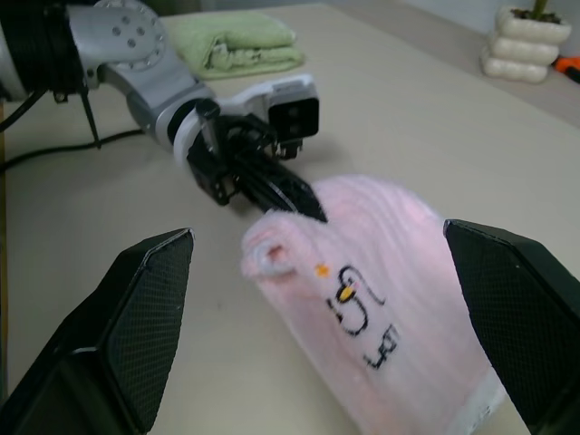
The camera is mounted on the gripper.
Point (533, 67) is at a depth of 20 inches.
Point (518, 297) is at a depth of 3 inches.
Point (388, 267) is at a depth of 8 inches.
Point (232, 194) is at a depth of 10 inches.
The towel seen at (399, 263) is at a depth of 8 inches.
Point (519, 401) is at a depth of 3 inches.
